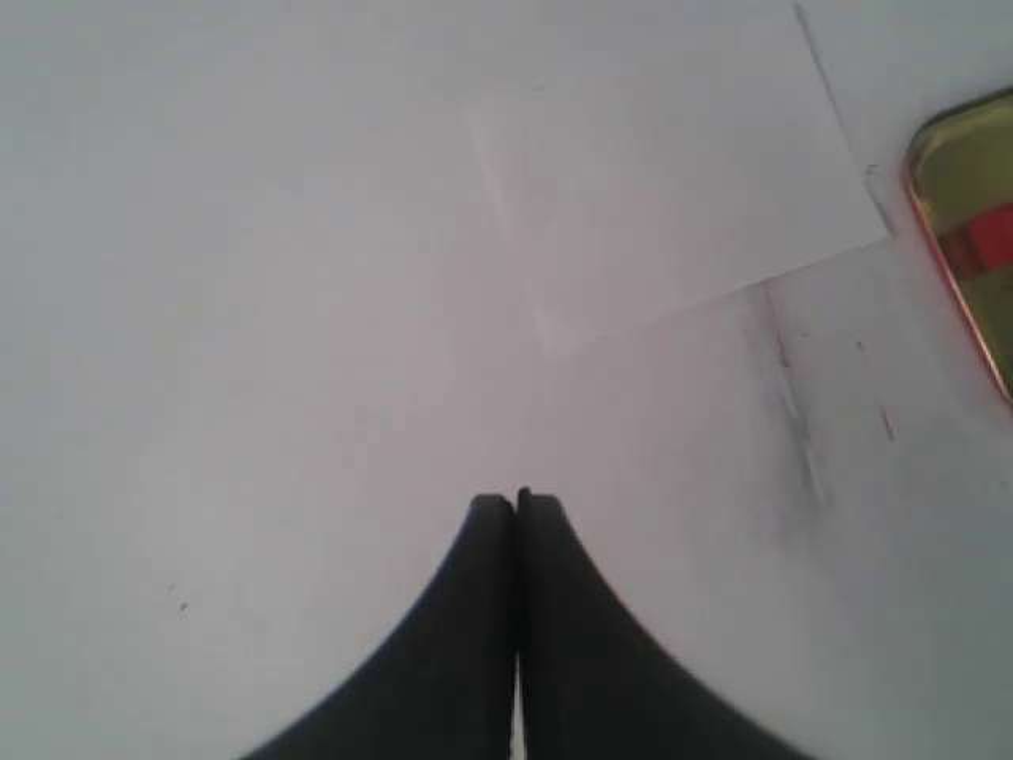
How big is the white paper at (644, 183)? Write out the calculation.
Actual size ~ 14.2 cm
Opposite edges: (507, 233), (834, 115)
Size in pixels = sqrt((834 - 507)**2 + (233 - 115)**2) = 348 px
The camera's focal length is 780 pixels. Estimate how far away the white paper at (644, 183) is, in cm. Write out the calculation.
Depth = focal length * actual size / size in pixels = 780 * 14.2 / 348 = 31.8 cm
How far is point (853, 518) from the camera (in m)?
0.29
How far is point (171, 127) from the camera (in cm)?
32.5
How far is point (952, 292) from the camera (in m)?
0.31
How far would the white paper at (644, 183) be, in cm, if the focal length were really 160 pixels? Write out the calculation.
Depth = focal length * actual size / size in pixels = 160 * 14.2 / 348 = 6.5 cm
